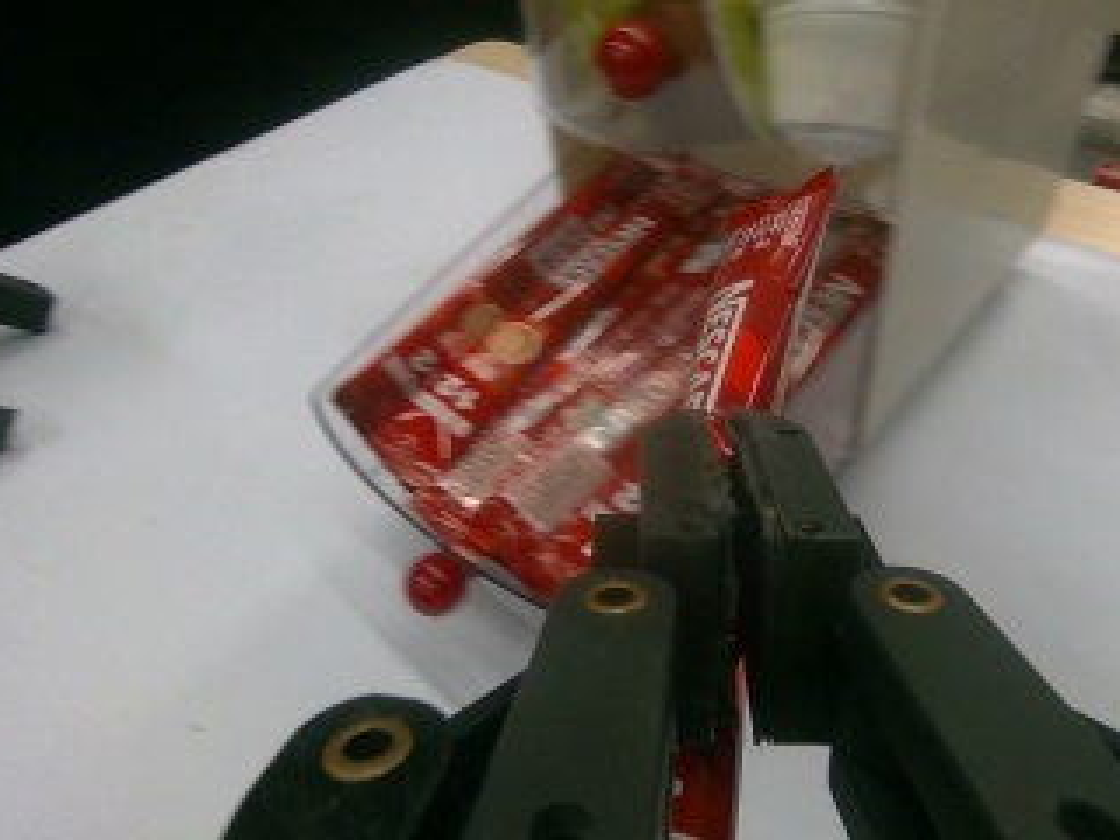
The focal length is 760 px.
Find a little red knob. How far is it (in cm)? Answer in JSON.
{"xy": [435, 582], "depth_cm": 20.2}
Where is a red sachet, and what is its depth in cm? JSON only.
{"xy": [775, 278], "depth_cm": 14.1}
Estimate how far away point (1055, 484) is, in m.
0.252
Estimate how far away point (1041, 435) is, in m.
0.266
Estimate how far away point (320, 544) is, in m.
0.262
